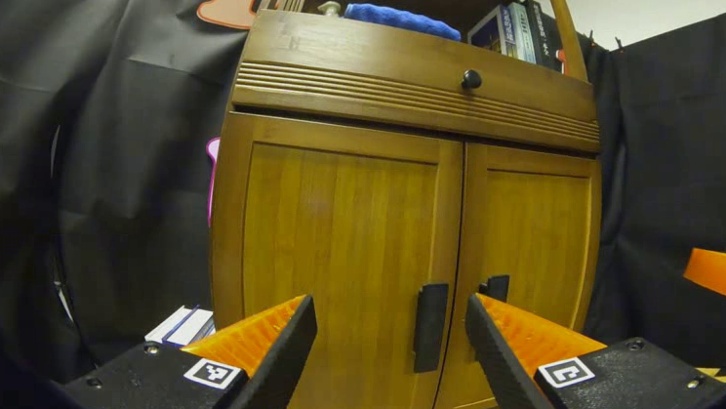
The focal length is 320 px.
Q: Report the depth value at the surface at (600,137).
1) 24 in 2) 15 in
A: 2)
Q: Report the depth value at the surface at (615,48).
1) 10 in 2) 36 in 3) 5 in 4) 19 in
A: 2)
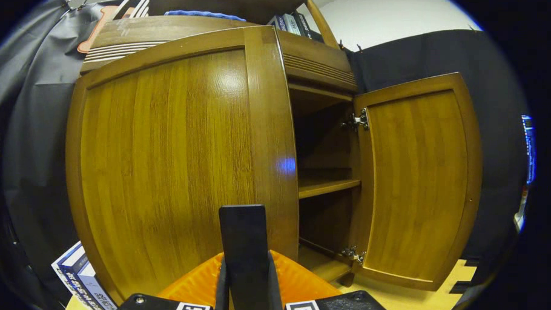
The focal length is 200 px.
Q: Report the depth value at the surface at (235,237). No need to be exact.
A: 4 in
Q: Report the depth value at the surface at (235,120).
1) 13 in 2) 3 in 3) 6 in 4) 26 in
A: 3)
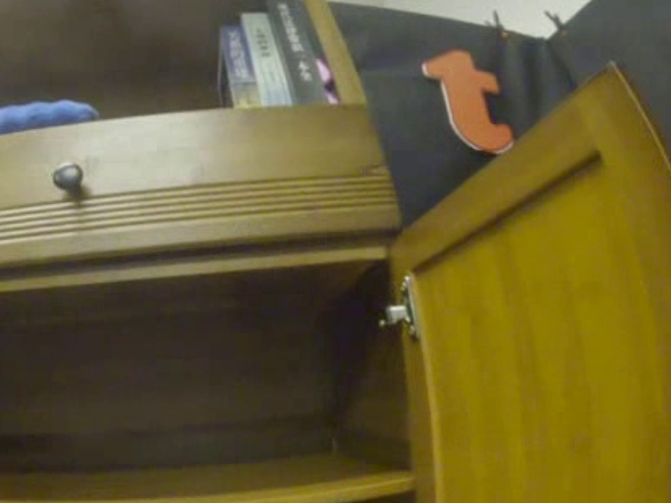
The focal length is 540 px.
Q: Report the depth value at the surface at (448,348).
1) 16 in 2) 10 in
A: 1)
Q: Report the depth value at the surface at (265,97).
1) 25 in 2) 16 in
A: 1)
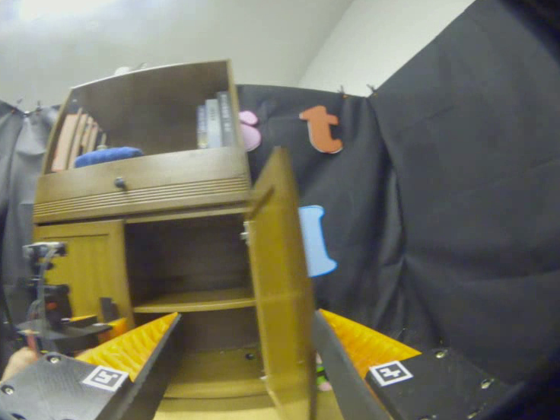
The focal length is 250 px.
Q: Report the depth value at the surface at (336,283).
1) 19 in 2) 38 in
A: 2)
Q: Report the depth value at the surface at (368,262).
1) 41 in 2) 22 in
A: 1)
